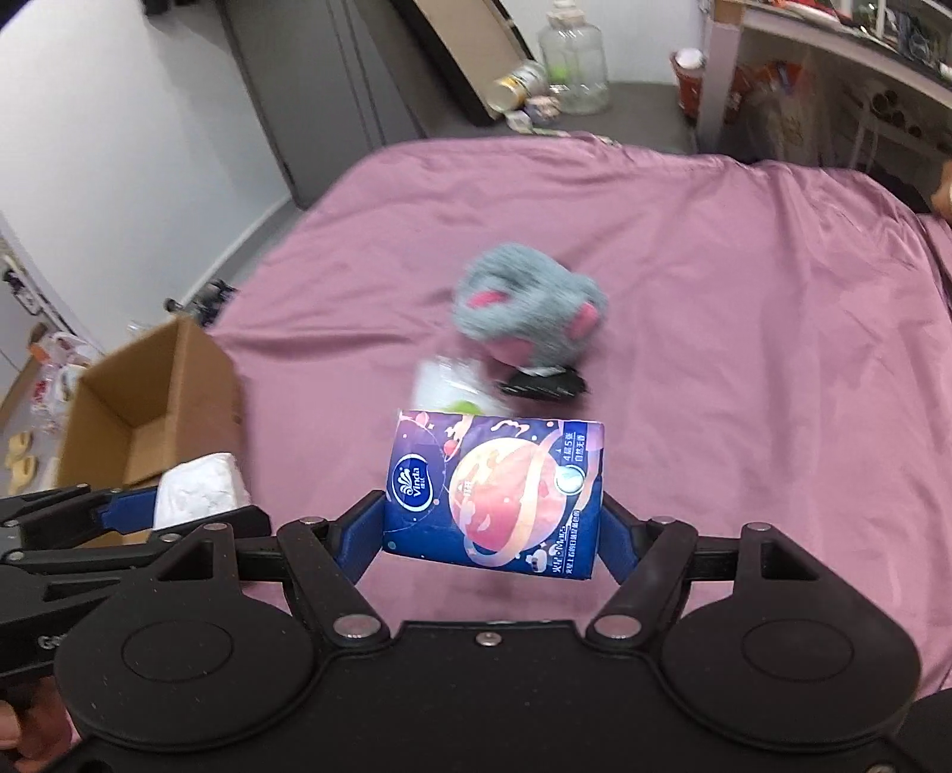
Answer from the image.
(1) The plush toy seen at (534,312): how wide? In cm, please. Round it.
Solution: About 9 cm, judging by the image.
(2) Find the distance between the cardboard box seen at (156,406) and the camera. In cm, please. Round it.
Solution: Estimated at 35 cm.
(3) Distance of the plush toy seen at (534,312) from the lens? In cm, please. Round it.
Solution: Its depth is about 27 cm.
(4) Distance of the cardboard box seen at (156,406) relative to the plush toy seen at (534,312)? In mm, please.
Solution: I'd say 364 mm.
